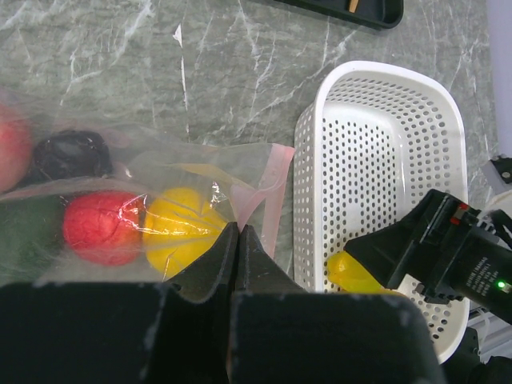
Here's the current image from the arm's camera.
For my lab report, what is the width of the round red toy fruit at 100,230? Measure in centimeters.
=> 6.0
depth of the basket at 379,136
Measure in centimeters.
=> 45.8
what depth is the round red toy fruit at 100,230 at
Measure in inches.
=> 9.8
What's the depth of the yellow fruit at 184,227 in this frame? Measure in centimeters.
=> 25.6
